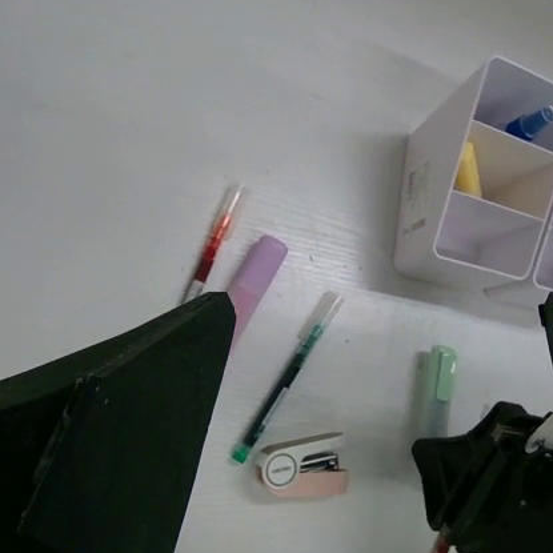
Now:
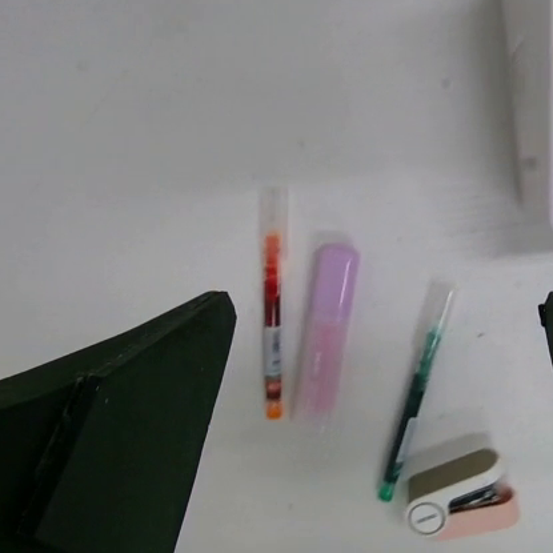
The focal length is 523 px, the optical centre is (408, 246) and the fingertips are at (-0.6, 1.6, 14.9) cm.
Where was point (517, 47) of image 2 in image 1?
[418, 167]
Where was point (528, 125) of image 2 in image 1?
[420, 204]
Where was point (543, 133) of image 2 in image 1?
[440, 198]
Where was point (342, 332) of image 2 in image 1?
[257, 302]
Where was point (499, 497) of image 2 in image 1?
[337, 467]
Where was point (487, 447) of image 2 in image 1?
[331, 431]
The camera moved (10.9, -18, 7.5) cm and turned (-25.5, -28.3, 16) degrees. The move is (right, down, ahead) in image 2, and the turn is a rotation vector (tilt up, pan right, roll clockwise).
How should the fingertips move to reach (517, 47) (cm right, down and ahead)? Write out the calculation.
In image 1: (418, 167)
Lens distortion: small
Corrected for the turn = (418, 167) rotated by (25.5, 28.3, -16) degrees = (663, -191)
Shift in y = -191 - 47 = -238 px
Pixels from centre = -191 - 246 = -437 px
Depth = (focal length × move down - pixels from centre × move ahead) / shift = (523 × (-18) - (-437) × 7.5) / (-238) = (-9414 - (-3277.5)) / (-238) = -6136.5 / (-238) = 25.8 cm
Right of the camera = (x - centre x) × depth / focal length = (517 - 408) × 25.8 / 523 = 5.4 cm
Down from the camera = (y - centre y) × depth / focal length = (47 - 246) × 25.8 / 523 = -9.8 cm
Offset = (right, down, depth) - fingertips = (5.4, -9.8, 25.8) - (-0.6, 1.6, 14.9) = (6.0, -11.4, 10.9) cm
Between the fingers? no
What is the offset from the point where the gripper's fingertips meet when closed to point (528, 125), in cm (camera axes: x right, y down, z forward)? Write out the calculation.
In image 1: (420, 204)
Lens distortion: small
Corrected for the turn = (420, 204) rotated by (25.5, 28.3, -16) degrees = (675, -136)
Shift in y = -136 - 125 = -261 px
Pixels from centre = -136 - 246 = -382 px
Depth = (focal length × move down - pixels from centre × move ahead) / shift = (523 × (-18) - (-382) × 7.5) / (-261) = (-9414 - (-2865)) / (-261) = -6549 / (-261) = 25.1 cm
Right of the camera = (x - centre x) × depth / focal length = (528 - 408) × 25.1 / 523 = 5.8 cm
Down from the camera = (y - centre y) × depth / focal length = (125 - 246) × 25.1 / 523 = -5.8 cm
Offset = (right, down, depth) - fingertips = (5.8, -5.8, 25.1) - (-0.6, 1.6, 14.9) = (6.4, -7.4, 10.2) cm
Between the fingers? no
